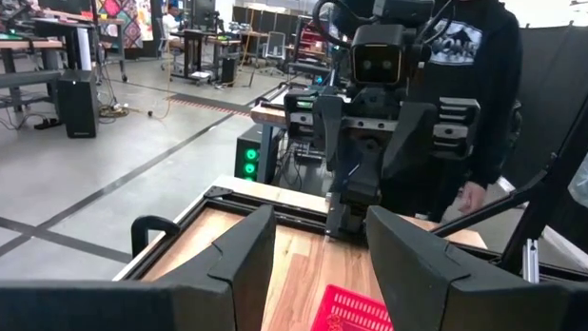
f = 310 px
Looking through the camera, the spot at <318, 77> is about 304cm away.
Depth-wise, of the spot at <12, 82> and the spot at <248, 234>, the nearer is the spot at <248, 234>.
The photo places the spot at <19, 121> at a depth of 329cm.
